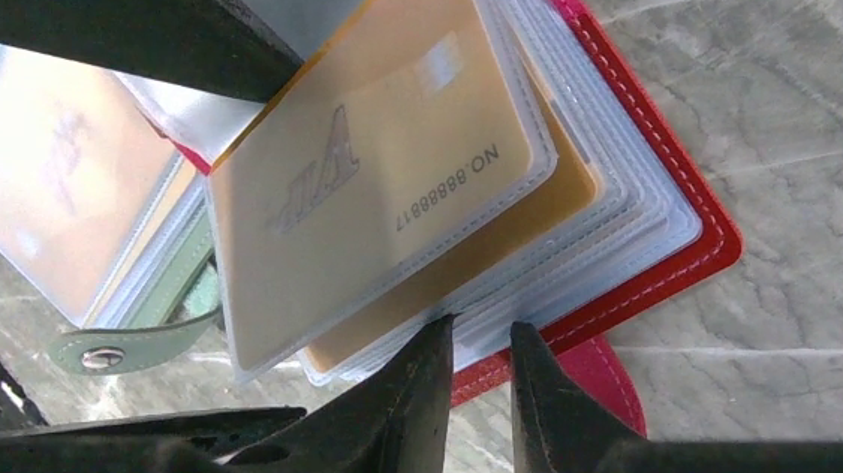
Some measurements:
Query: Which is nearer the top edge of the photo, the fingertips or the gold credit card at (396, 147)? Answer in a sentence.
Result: The gold credit card at (396, 147) is closer to the top edge than the fingertips.
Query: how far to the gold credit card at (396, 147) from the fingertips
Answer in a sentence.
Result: From the end effector fingertips to the gold credit card at (396, 147) it is 5.1 cm.
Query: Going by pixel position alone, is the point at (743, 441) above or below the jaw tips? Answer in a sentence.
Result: The point at (743, 441) appears below the jaw tips in the 2D image.
